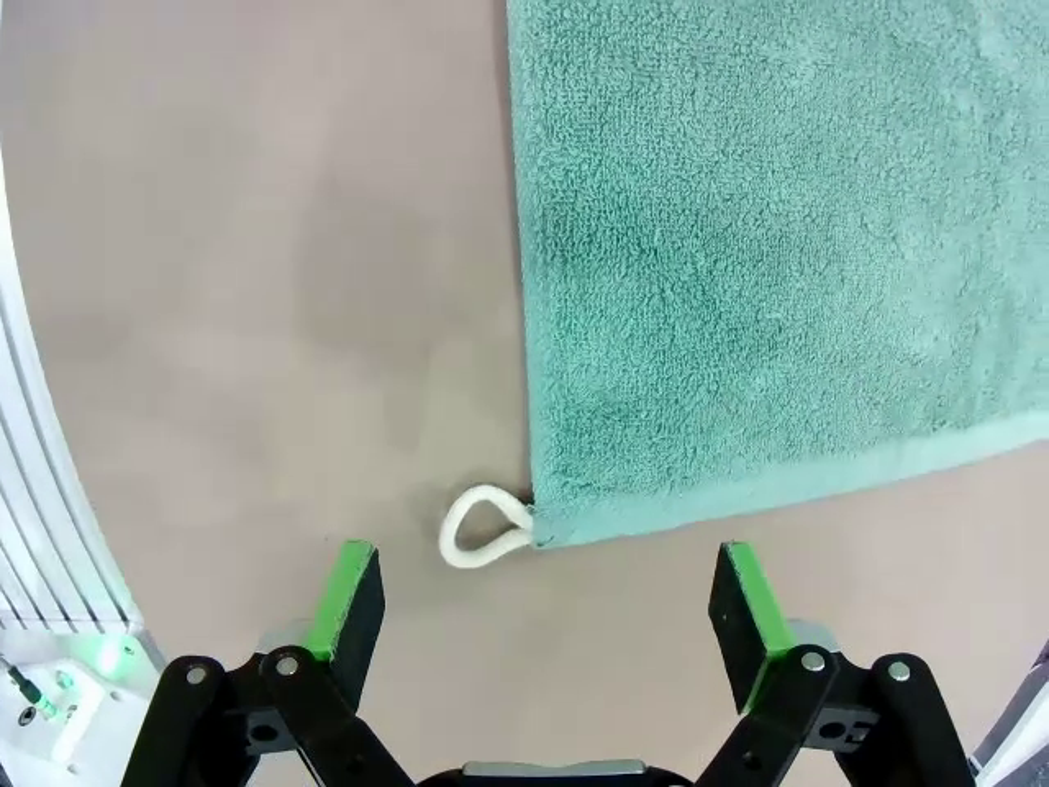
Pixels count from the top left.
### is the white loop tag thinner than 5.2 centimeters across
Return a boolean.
true

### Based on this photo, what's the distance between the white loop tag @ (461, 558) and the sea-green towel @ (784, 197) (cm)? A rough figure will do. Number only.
15

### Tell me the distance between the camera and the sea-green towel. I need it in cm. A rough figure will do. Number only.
16

